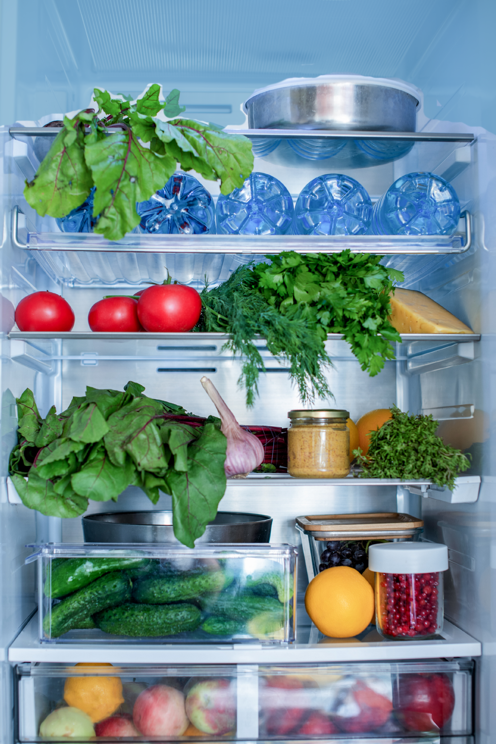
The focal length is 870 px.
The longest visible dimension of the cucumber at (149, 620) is 11 cm.
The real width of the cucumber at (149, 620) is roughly 4 cm.
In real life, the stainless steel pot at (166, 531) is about 22 cm long.
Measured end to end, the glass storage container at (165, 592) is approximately 28 cm.
